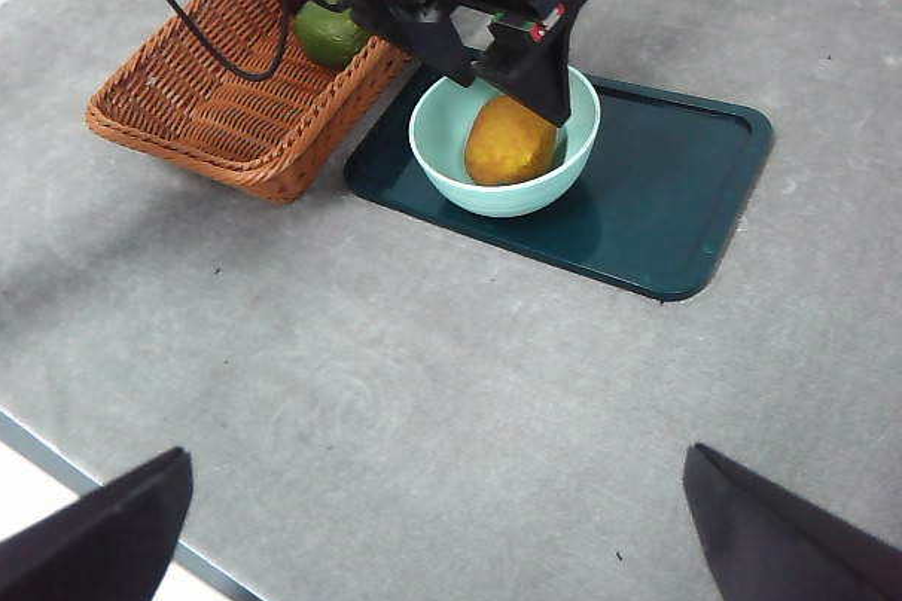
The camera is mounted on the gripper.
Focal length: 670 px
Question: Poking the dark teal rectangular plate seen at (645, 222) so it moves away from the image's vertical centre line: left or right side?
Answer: left

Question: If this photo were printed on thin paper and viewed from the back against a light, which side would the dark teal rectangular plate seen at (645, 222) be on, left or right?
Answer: left

